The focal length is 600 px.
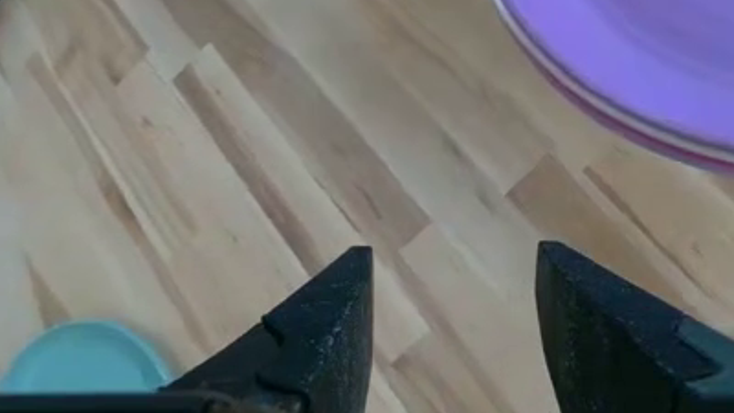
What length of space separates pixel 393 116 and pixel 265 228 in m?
0.121

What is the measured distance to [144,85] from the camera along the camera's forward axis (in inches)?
19.39

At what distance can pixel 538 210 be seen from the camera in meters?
0.357

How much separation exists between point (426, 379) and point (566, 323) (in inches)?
11.68

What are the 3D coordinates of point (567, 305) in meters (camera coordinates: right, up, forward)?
(0.030, -0.015, 0.087)

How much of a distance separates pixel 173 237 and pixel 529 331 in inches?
10.62

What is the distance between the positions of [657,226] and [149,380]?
36.0 centimetres

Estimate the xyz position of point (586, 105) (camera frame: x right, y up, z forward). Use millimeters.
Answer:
(61, 28, 161)

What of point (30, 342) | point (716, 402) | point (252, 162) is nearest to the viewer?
point (716, 402)

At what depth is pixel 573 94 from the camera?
0.161m

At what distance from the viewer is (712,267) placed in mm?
316

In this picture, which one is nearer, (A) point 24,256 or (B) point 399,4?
(B) point 399,4

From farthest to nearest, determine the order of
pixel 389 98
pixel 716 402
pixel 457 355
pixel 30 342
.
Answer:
pixel 30 342, pixel 389 98, pixel 457 355, pixel 716 402

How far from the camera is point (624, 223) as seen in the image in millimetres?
337

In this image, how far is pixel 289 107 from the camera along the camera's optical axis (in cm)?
43.5

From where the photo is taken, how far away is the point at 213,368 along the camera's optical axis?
66mm

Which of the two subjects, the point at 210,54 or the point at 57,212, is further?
the point at 57,212

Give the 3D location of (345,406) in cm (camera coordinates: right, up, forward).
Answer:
(-0.3, -2.6, 8.0)

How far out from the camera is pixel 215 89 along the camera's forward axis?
464mm

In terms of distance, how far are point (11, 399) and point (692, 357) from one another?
64mm

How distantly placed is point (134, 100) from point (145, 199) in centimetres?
8.5

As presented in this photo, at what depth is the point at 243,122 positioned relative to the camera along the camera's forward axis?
17.70 inches

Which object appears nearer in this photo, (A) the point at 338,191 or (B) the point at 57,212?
(A) the point at 338,191
